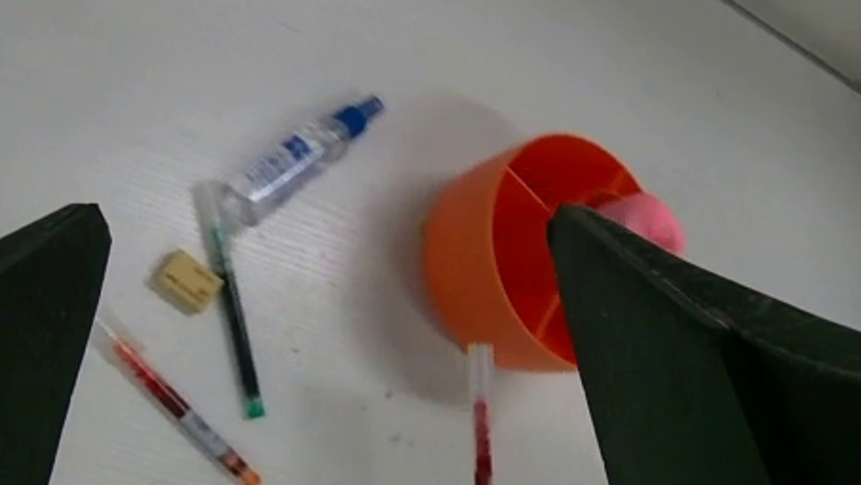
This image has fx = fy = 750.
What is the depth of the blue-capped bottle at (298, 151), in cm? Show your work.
Physical size ≈ 3.1 cm
Endpoints: (287, 137), (316, 174)
Size in pixels = √((316 − 287)² + (174 − 137)²) = 47 px
Depth = focal length × physical size ÷ size in pixels = 750 × 3.1 ÷ 47 = 49.5 cm
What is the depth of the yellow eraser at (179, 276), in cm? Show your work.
Physical size ≈ 3.4 cm
Endpoints: (162, 263), (210, 300)
Size in pixels = √((210 − 162)² + (300 − 263)²) = 61 px
Depth = focal length × physical size ÷ size in pixels = 750 × 3.4 ÷ 61 = 41.8 cm
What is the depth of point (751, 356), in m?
0.08
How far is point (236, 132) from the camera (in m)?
0.47
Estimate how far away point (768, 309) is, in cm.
9.1
